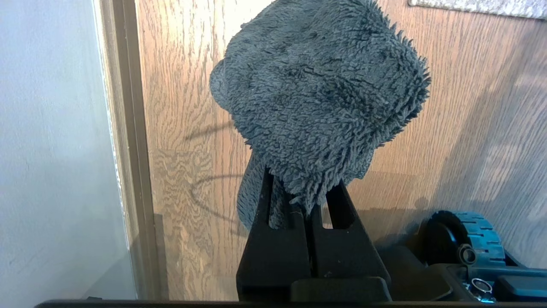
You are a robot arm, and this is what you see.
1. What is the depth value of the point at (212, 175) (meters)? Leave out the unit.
0.525
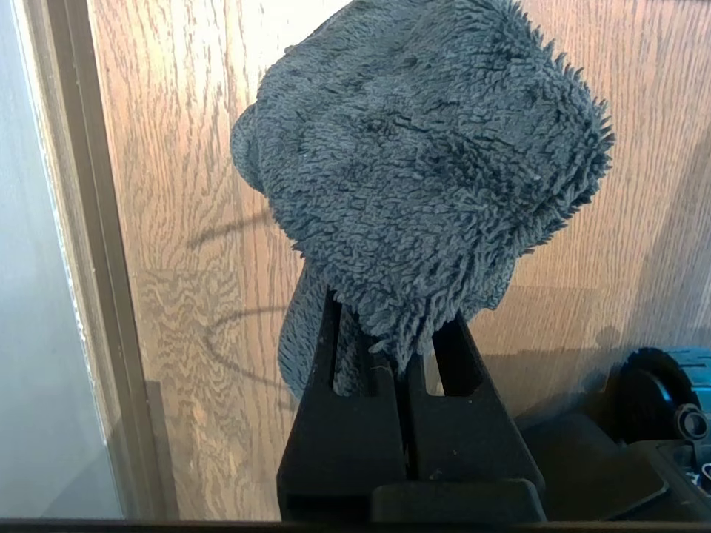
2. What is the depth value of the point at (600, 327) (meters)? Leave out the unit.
0.543
